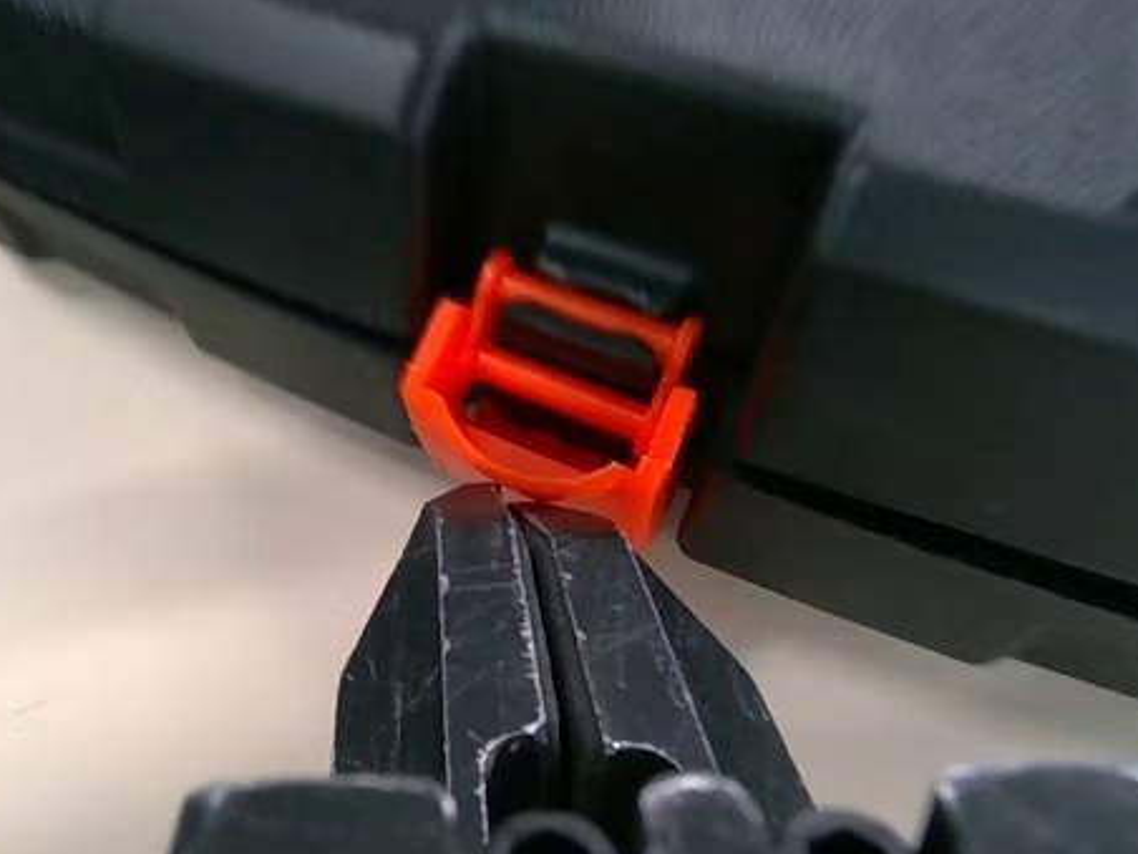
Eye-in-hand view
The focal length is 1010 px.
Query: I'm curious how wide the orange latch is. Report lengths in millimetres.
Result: roughly 28 mm
